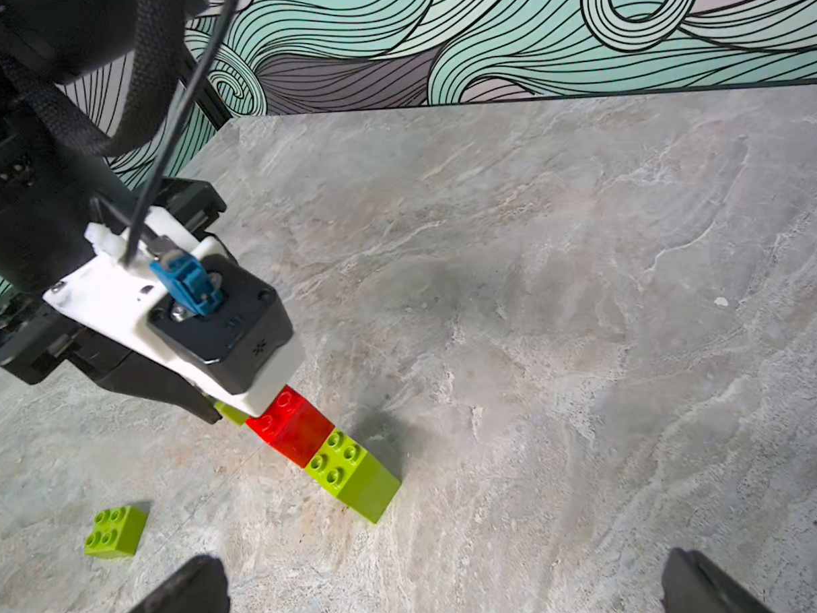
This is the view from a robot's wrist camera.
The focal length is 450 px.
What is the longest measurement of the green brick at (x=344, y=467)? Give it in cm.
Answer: close to 6.1 centimeters
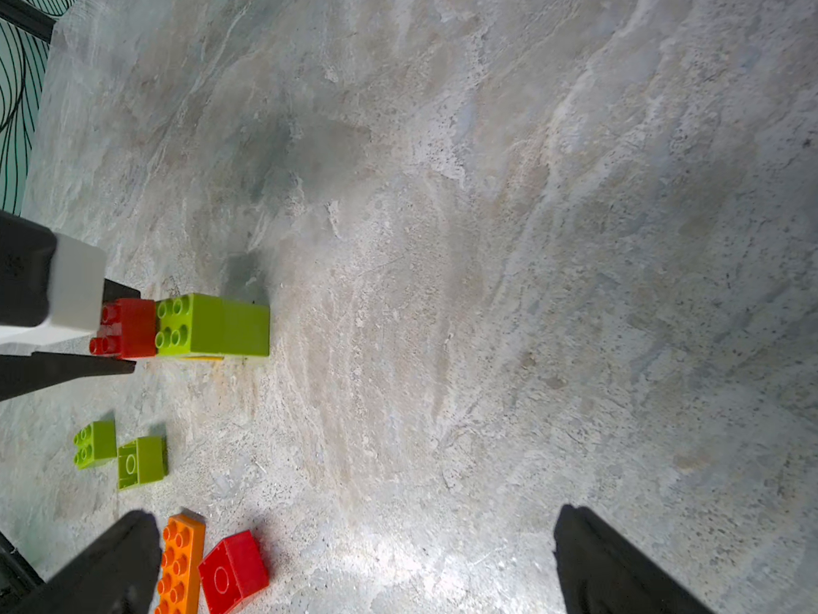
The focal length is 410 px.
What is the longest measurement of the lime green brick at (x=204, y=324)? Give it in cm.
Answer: close to 6.4 centimeters
